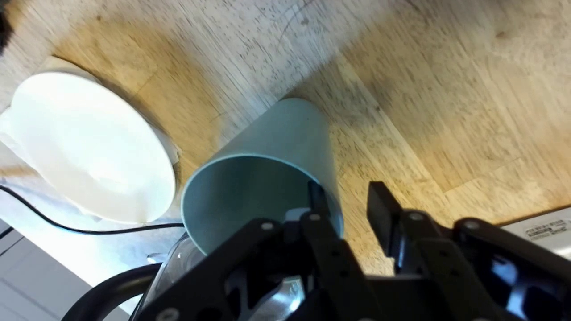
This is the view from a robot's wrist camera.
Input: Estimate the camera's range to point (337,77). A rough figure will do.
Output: ~26 centimeters
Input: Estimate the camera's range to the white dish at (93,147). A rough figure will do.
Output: ~33 centimeters
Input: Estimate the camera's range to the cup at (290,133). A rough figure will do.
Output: ~18 centimeters
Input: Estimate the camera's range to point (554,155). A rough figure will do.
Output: ~25 centimeters
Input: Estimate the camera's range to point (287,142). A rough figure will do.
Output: ~17 centimeters
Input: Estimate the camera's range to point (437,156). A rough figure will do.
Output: ~27 centimeters
